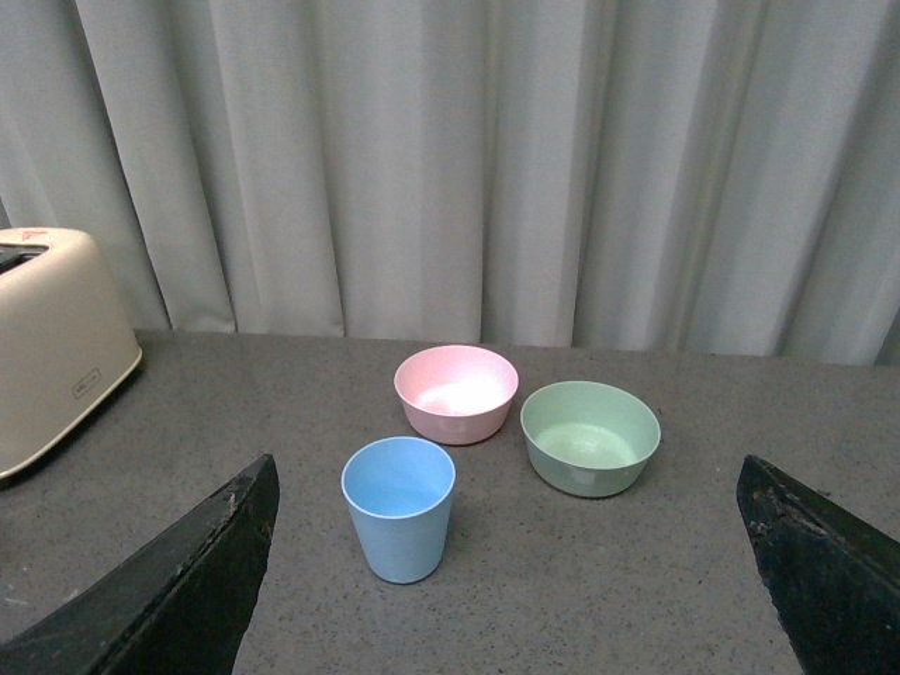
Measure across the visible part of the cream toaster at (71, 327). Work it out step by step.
Physical size ≈ 19.7 cm
Opposite edges: (71, 229), (71, 429)
Size in the image = 429 − 229 = 200 px
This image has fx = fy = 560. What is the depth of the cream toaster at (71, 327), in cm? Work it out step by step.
Distance = focal length × physical size ÷ size in the image = 560 × 19.7 ÷ 200 = 55.2 cm
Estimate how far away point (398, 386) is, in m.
0.539
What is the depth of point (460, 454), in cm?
51.5
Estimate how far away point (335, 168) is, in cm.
60.0
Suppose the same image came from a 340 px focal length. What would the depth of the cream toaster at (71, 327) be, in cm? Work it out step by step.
Distance = focal length × physical size ÷ size in the image = 340 × 19.7 ÷ 200 = 33.5 cm
